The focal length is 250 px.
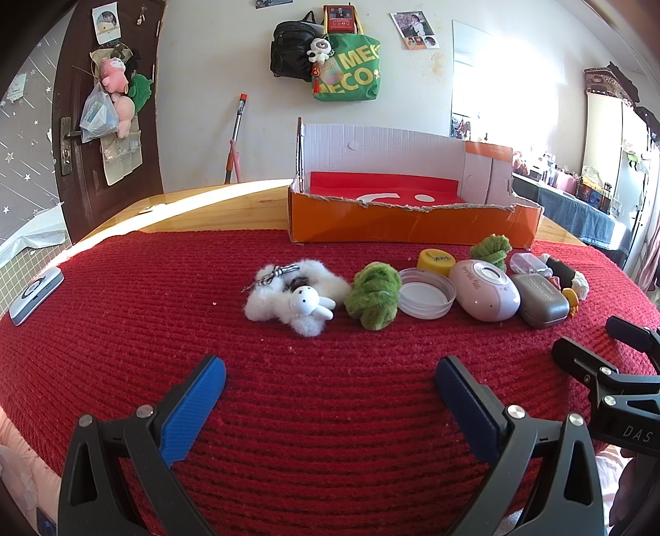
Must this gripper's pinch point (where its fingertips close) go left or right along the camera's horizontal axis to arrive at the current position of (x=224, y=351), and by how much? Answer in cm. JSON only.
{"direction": "left", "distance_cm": 5.8}

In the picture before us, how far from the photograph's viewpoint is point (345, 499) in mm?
68

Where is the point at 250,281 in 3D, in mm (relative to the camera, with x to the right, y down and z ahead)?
(-60, -3, 183)

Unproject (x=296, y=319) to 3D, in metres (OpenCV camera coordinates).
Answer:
(-0.018, 0.018, 0.134)

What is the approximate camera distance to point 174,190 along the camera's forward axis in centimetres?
130.1

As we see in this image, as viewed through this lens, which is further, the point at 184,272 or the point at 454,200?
the point at 454,200

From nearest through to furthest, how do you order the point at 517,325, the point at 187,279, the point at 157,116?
the point at 517,325 < the point at 187,279 < the point at 157,116

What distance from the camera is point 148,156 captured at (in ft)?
3.236

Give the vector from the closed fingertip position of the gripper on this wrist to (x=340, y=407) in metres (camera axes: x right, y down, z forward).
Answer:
(0.004, 0.020, -0.026)

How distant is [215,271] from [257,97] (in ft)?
4.436

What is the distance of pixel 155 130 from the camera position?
0.957 metres

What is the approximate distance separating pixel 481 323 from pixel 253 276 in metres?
0.169

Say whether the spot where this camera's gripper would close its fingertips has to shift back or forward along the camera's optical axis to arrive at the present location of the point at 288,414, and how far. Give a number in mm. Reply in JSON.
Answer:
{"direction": "back", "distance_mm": 30}

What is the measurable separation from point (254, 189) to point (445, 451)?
48.0 cm

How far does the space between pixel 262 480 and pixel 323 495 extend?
24 mm

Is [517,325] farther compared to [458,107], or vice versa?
[458,107]

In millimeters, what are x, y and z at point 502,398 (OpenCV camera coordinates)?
(89, 58, 99)

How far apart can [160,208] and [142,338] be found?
0.374 metres

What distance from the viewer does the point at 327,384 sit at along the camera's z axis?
114 mm

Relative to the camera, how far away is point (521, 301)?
0.145 meters

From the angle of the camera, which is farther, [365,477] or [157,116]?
[157,116]

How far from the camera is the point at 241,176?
128.4cm

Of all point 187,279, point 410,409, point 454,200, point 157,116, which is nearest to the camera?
point 410,409

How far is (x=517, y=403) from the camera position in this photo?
0.095m

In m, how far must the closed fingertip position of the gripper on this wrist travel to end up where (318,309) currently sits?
0.023

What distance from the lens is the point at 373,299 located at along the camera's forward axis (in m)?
0.131
